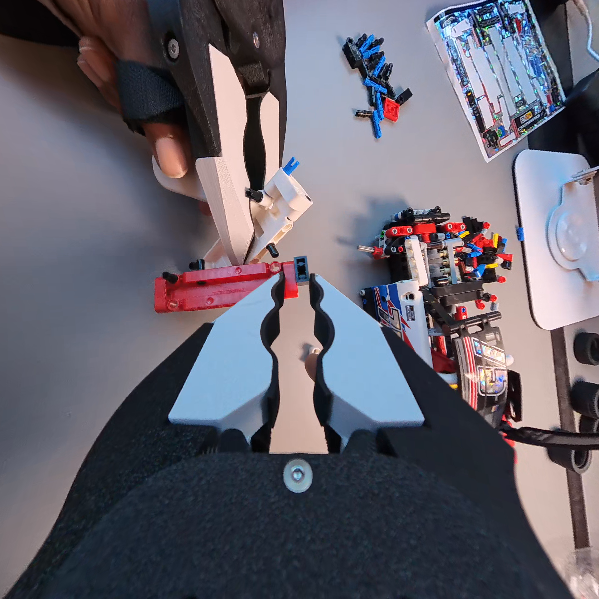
What's the camera depth reading for the point at (x=416, y=14)?
Answer:
26.6 cm.
Give me the depth of the point at (x=430, y=215).
Answer:
21.8 cm.
How far is the point at (x=399, y=538) from where the picture was taken?
Answer:
4.2 cm.
Could you estimate how far the point at (x=387, y=128) is from the camera?
Answer:
24.9 cm.
Could you check which is nearer to the camera, the point at (x=523, y=202) or the point at (x=22, y=215)?
Answer:
The point at (x=22, y=215).
What's the depth of the point at (x=276, y=11) in this frame?
Answer:
13.7 cm.
